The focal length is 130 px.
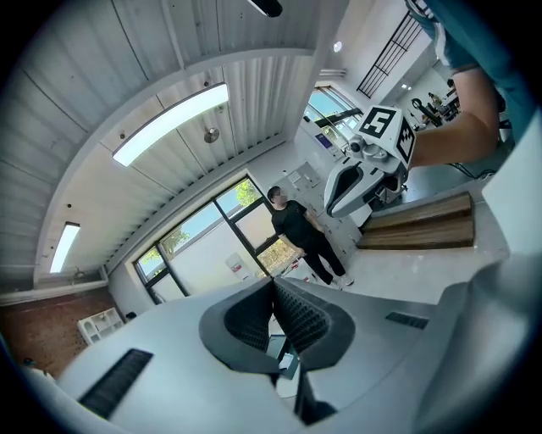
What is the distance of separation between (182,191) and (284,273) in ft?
9.503

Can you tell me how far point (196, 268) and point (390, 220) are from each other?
4106 mm

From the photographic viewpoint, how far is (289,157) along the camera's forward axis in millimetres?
3099

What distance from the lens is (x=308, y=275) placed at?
2.391m

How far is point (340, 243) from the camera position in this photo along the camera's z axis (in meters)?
2.317

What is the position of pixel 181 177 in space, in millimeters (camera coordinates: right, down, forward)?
(-1730, -725, 2115)

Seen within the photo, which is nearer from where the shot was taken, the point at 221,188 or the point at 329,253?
the point at 329,253

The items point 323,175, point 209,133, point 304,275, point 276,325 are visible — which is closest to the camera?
point 209,133

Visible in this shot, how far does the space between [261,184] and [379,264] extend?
271.2cm

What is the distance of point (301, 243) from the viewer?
6.132ft

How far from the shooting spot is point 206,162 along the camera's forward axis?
2.274 m

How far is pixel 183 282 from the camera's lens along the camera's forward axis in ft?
8.120

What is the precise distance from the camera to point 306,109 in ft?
13.132

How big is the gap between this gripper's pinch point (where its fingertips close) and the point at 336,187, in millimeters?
186

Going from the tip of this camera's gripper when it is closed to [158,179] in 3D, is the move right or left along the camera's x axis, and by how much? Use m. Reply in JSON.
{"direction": "left", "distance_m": 1.917}

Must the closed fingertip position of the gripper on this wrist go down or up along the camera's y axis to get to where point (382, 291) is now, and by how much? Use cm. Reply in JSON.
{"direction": "down", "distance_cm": 88.8}

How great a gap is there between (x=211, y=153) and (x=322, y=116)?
14.657 feet

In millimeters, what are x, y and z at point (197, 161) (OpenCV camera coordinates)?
(-1379, -1005, 2094)

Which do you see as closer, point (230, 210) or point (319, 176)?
point (319, 176)

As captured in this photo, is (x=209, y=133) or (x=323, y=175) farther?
(x=323, y=175)

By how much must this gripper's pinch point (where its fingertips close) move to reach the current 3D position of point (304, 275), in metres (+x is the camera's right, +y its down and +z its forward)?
(0.646, 1.144, 2.269)

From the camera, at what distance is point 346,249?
7.579 feet

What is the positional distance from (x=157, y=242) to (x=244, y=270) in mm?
2337

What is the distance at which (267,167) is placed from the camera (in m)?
2.951

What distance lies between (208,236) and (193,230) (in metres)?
0.419

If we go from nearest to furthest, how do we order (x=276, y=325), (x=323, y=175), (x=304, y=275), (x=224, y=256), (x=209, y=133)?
(x=209, y=133)
(x=276, y=325)
(x=304, y=275)
(x=224, y=256)
(x=323, y=175)

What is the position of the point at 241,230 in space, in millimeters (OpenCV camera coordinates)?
(-703, 351, 2950)
